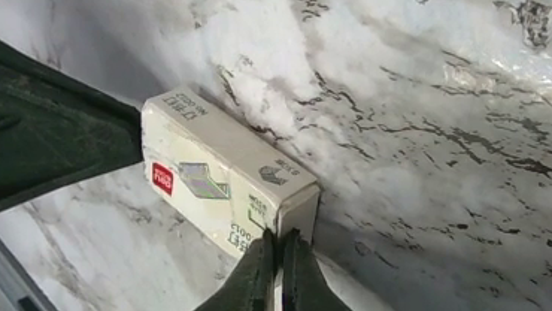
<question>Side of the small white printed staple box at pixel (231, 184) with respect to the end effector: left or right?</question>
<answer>Left</answer>
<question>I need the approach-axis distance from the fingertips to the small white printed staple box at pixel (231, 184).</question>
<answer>Approx. 13 millimeters</answer>
